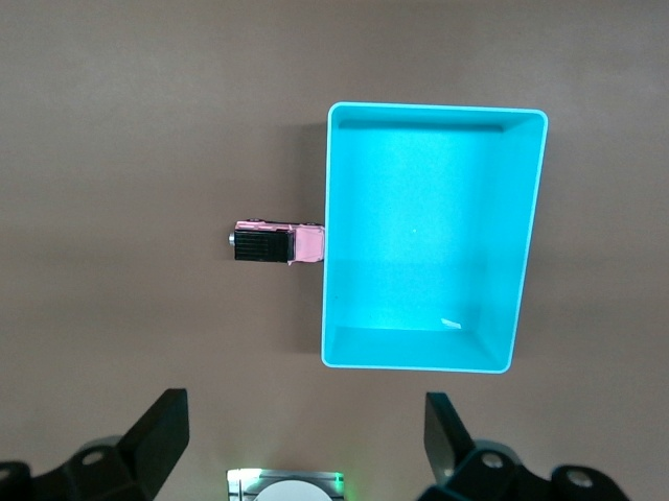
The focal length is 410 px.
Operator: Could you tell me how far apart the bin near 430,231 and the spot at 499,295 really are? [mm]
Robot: Approximately 129 mm
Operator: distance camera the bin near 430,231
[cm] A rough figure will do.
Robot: Approximately 58 cm
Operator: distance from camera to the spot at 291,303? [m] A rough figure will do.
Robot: Approximately 0.61 m
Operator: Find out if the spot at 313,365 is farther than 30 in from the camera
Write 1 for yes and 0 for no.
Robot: 0
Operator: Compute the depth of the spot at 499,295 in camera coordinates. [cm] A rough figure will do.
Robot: Approximately 55 cm
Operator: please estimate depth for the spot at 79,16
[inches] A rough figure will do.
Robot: Approximately 21 in
